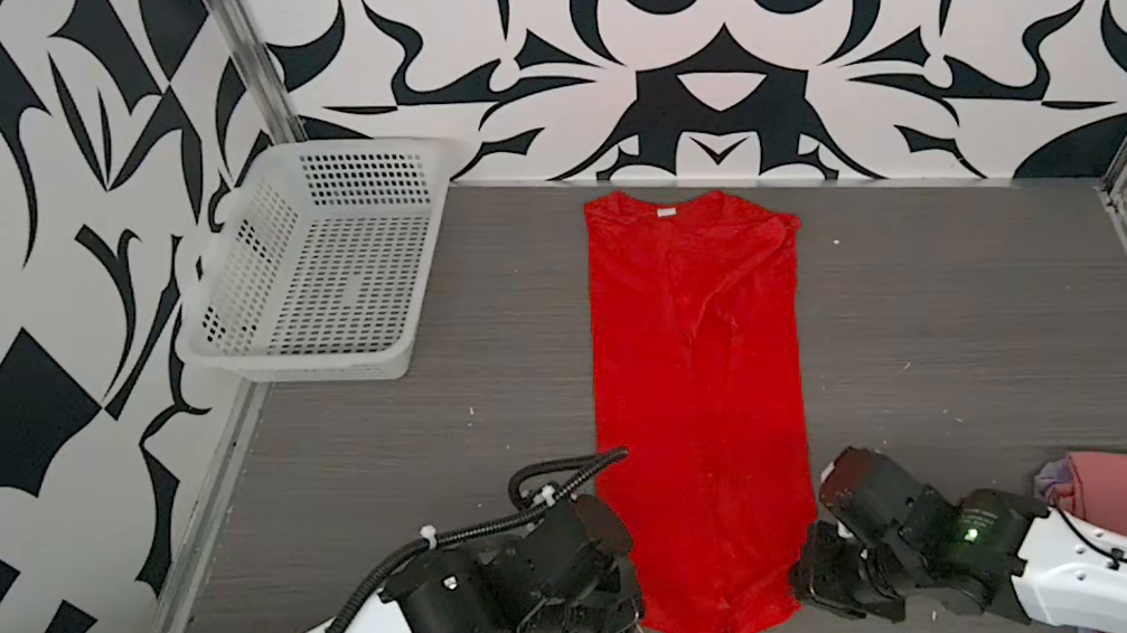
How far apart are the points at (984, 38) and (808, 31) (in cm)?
23.1
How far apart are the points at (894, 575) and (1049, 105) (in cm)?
78.6
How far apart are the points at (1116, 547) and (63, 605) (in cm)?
87.9
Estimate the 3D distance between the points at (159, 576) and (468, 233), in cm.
53.2
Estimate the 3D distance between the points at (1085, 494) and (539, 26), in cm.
83.4
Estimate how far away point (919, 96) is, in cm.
118.3
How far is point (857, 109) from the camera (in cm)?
119.5
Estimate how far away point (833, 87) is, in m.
1.162
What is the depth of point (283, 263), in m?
1.136
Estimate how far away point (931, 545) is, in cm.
63.4
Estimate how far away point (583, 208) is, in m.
1.201
